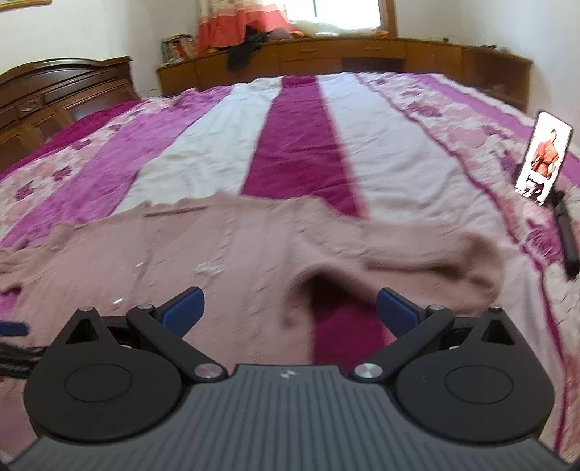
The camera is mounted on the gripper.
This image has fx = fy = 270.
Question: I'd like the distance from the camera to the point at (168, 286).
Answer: 279 mm

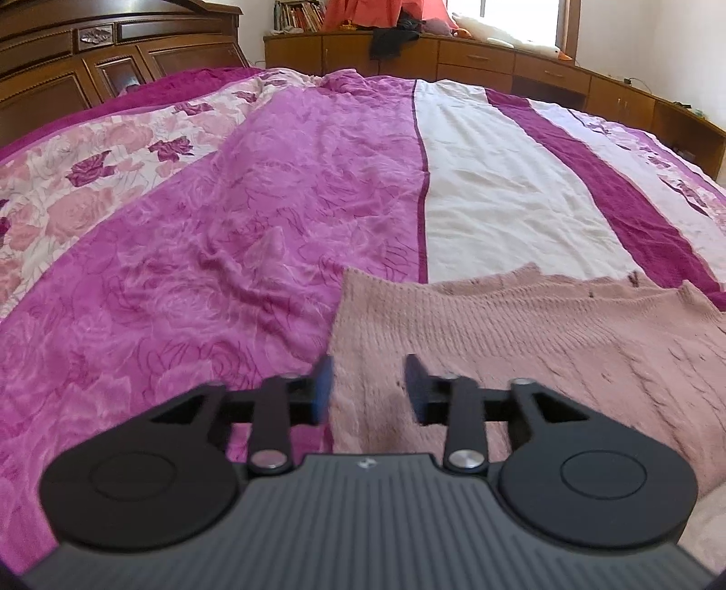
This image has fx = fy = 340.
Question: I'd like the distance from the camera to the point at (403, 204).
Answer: 398 mm

